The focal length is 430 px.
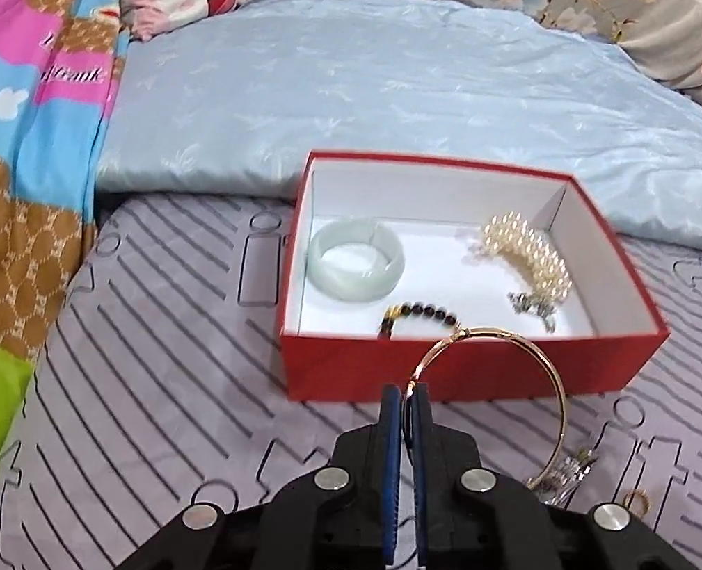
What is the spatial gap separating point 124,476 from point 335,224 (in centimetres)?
23.1

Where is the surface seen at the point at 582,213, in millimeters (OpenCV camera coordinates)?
(190, -60, 313)

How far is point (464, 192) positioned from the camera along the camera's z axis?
0.347 meters

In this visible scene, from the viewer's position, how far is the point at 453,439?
9.1 cm

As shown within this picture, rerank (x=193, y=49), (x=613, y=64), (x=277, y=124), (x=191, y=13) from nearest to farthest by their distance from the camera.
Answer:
(x=277, y=124), (x=193, y=49), (x=191, y=13), (x=613, y=64)

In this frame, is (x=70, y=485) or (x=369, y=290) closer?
(x=70, y=485)

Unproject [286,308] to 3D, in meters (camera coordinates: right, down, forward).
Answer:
(-0.033, 0.012, 0.218)

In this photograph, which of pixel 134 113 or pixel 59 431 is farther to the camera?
pixel 134 113

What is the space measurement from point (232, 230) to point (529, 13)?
1005mm

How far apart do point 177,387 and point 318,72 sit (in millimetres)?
441

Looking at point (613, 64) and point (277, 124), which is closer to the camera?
point (277, 124)

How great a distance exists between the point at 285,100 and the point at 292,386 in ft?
1.116

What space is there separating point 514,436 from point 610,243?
0.530ft

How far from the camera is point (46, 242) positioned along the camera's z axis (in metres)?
0.318

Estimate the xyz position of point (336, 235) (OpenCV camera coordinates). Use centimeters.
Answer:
(-1.2, -3.8, 33.1)

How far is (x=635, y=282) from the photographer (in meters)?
0.244

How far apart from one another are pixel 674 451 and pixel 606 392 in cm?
7.0

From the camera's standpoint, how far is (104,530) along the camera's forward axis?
0.174m

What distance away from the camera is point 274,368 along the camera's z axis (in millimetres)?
258

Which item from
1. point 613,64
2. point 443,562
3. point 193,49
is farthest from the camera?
point 613,64

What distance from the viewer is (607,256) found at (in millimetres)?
277

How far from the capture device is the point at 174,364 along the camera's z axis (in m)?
0.253

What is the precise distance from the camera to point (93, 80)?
0.403 m
